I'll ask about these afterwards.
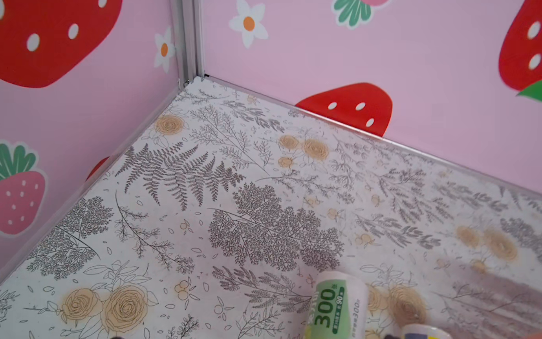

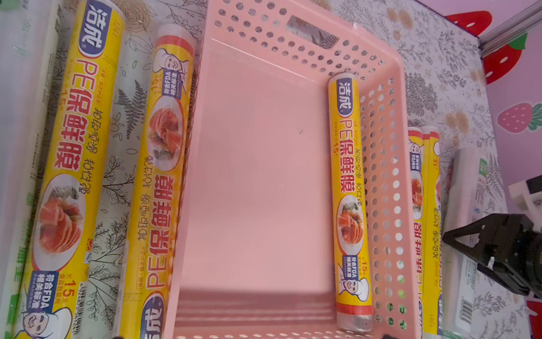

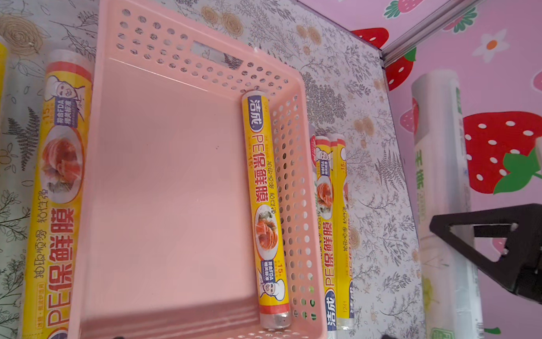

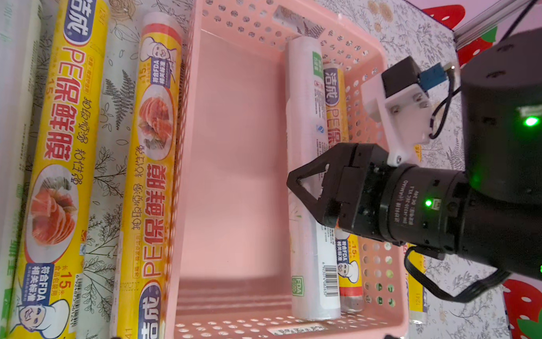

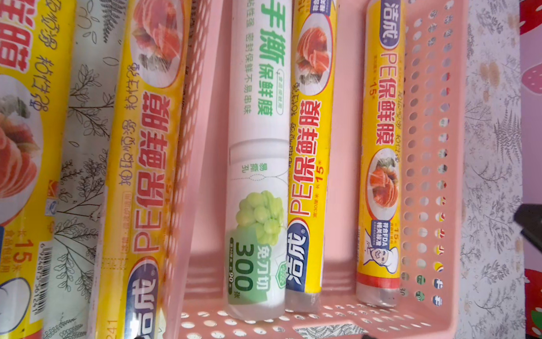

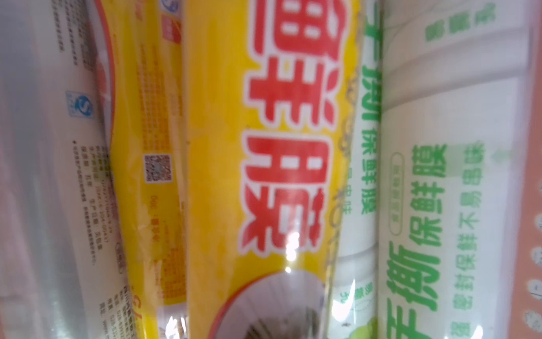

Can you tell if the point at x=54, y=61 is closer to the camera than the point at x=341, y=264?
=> Yes
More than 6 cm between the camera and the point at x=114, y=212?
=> Yes
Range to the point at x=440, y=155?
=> 10.0 cm
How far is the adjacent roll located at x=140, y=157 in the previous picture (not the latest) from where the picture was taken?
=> 15.5 cm
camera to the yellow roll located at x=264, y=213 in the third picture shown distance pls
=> 34.4 cm
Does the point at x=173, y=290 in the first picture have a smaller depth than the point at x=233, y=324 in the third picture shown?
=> Yes
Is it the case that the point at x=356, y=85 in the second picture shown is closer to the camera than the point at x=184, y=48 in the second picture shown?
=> No
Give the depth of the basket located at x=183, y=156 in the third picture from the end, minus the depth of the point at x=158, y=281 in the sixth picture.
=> 9.5 cm
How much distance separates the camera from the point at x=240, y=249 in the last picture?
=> 4.9 cm
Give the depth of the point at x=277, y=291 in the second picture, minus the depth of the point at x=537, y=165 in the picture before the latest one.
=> -29.2 cm
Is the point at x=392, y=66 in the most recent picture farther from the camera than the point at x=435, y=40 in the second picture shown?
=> No
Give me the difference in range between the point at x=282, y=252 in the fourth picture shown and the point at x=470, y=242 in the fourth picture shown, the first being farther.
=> 13.9 cm
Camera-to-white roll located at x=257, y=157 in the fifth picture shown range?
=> 18.5 cm
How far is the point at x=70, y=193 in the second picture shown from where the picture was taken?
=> 19.3 cm
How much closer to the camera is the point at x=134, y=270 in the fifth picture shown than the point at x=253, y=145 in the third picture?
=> 22.3 cm
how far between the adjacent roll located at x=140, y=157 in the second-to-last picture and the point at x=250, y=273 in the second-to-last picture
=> 9.9 cm
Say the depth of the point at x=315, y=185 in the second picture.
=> 34.5 cm
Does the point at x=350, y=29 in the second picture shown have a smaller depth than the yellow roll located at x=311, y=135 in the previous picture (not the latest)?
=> No
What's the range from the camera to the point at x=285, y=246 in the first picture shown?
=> 29.1 cm
